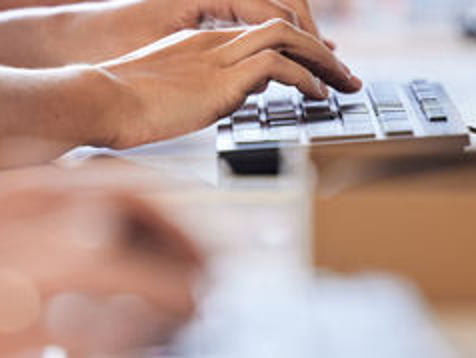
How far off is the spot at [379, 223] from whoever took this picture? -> Looks like 85.8 centimeters.
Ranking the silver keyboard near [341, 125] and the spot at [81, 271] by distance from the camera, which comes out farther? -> The more distant is the silver keyboard near [341, 125].
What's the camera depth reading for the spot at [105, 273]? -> The spot at [105, 273] sits about 85.8 centimeters away.
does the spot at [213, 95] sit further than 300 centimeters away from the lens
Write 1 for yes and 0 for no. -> 0
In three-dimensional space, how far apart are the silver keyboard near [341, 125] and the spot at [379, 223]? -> Best guess: 39.1 centimeters.
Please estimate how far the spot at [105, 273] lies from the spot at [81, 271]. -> Looks like 1.2 centimeters.
